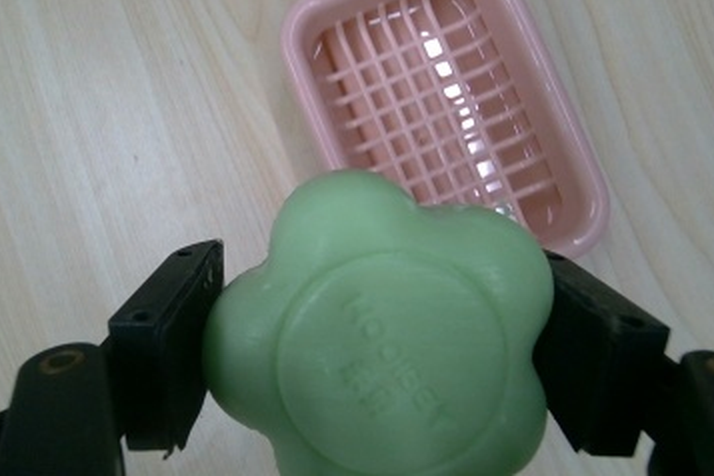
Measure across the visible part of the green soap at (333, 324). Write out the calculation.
Physical size ~ 5.8 cm
Edge pixels: (209, 324), (543, 324)
Apparent size = 543 - 209 = 334 px
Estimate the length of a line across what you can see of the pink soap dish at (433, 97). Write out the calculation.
Physical size ~ 9.0 cm
Edge pixels: (311, 126), (579, 126)
Apparent size = 579 - 311 = 268 px
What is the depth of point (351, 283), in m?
0.07
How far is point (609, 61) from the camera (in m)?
0.18
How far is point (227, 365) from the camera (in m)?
0.07
